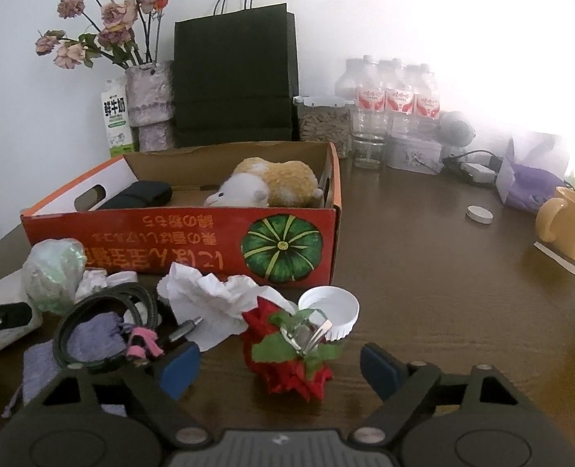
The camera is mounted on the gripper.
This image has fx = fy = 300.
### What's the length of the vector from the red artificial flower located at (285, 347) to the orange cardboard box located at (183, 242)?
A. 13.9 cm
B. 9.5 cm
A

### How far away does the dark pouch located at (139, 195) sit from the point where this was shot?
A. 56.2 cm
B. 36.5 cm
B

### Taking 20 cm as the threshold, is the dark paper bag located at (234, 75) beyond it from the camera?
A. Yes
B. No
A

